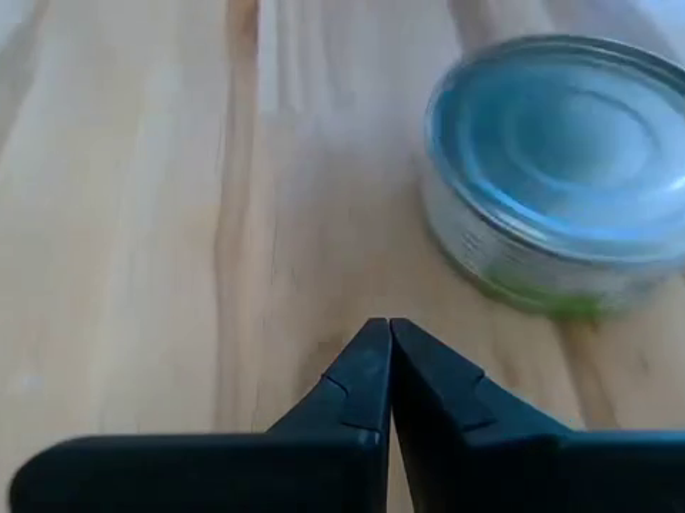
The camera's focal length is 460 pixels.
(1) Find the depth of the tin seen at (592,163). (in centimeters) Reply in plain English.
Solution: The estimated depth of the tin seen at (592,163) from the camera is 12.4 cm.
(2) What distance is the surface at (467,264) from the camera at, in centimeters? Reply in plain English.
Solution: The camera sees the surface at (467,264) at a depth of 13.6 cm.
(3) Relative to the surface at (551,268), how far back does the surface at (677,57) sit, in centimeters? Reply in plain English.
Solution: The surface at (677,57) sits deeper in the scene than the surface at (551,268), by 7.1 cm.
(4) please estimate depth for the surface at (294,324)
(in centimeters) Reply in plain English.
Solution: The range from the camera to the surface at (294,324) is 13.3 cm.
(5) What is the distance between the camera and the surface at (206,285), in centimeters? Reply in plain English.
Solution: From the lens, the surface at (206,285) is about 14.1 cm away.
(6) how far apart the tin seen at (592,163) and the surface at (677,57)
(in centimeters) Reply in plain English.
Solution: Between the tin seen at (592,163) and the surface at (677,57), the distance is 11.2 cm.
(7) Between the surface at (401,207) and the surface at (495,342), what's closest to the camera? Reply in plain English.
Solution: Of the surface at (401,207) and the surface at (495,342), the shallower in depth is the surface at (495,342).
